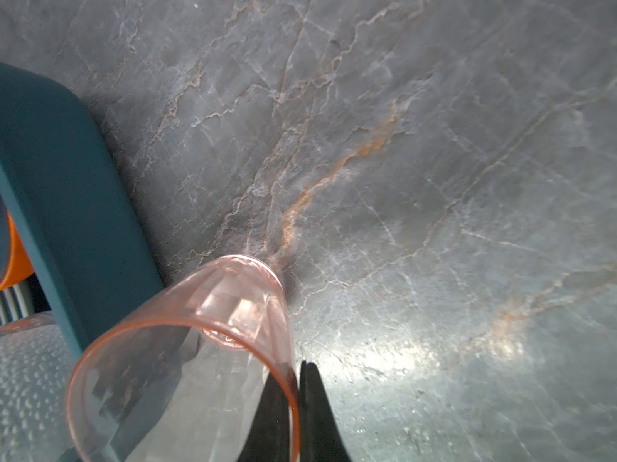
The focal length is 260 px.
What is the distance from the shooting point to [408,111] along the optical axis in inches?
4.71

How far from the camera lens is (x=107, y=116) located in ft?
0.56

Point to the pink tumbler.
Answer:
[210,320]

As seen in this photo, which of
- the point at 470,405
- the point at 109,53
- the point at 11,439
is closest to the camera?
the point at 11,439

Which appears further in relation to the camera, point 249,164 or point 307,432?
point 249,164

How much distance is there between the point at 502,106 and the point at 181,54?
16.4 centimetres

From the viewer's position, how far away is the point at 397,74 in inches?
4.64

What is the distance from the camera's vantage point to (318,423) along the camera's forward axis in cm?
6.5

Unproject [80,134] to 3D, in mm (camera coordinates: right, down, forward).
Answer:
(-136, -54, 144)

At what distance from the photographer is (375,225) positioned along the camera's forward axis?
0.13 m

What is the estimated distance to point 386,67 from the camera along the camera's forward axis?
4.67 inches

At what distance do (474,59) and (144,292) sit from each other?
0.20 metres

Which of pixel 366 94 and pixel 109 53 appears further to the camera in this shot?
pixel 109 53

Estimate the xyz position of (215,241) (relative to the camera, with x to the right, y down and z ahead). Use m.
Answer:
(-0.061, 0.006, 0.164)

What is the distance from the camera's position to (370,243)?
0.14 m

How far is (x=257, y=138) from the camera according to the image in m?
0.14

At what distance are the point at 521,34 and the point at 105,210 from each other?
0.21 m

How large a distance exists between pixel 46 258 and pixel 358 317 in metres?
0.15
